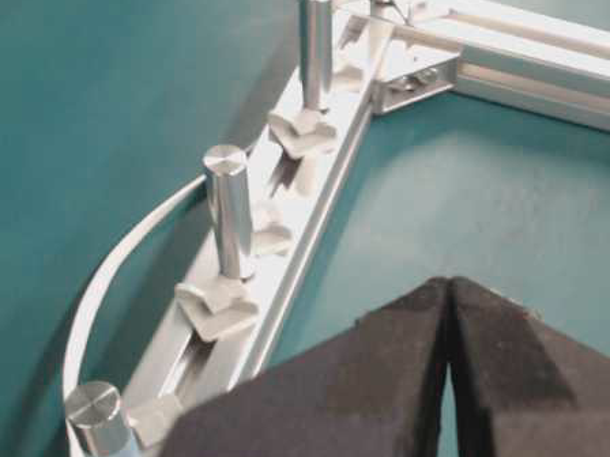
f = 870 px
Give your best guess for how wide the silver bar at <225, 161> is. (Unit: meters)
0.011

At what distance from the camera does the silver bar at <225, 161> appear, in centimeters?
24.3

